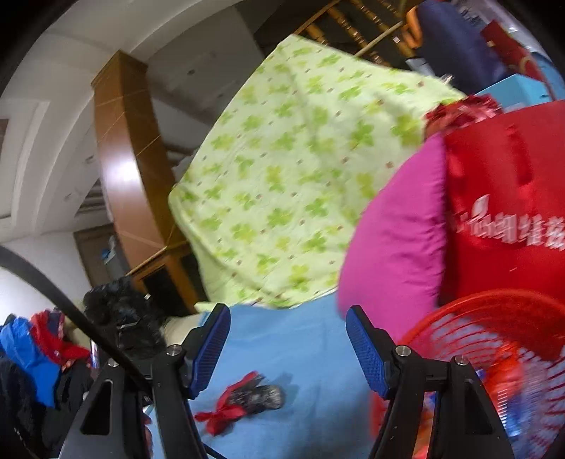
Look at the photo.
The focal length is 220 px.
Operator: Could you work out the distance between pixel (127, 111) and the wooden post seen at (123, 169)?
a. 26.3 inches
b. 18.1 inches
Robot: b. 18.1 inches
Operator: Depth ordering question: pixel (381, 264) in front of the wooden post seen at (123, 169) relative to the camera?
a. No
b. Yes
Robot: b. Yes
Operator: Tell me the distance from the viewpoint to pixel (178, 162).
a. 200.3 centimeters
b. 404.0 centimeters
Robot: b. 404.0 centimeters
